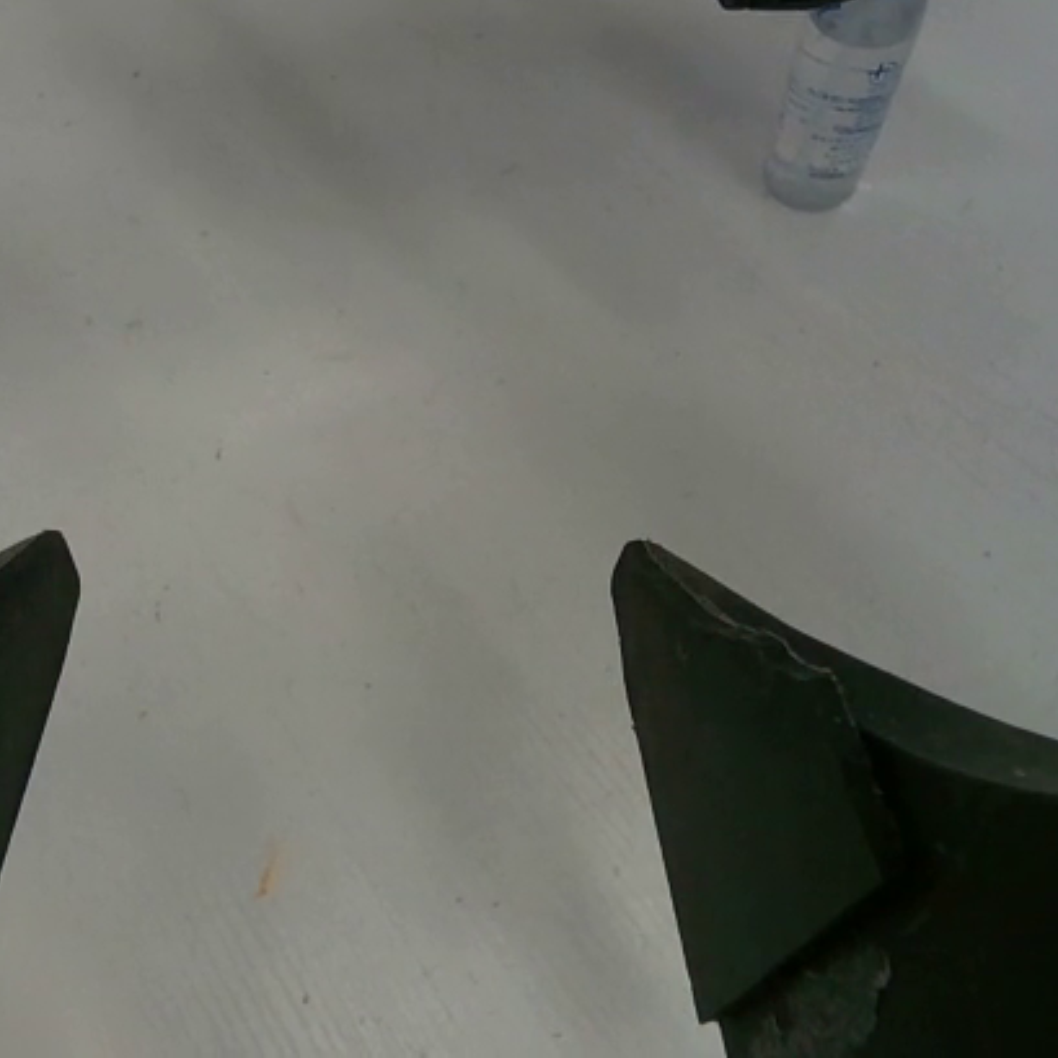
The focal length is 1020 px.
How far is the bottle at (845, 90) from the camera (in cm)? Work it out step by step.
True size ≈ 3.0 cm
Edges: (793, 70), (887, 106)
Size in pixels = sqrt((887 - 793)^2 + (106 - 70)^2) = 101 px
Depth = focal length * true size / size in pixels = 1020 * 3.0 / 101 = 30.3 cm
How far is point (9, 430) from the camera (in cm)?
36.8
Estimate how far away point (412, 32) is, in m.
0.415
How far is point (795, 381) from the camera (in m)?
0.326
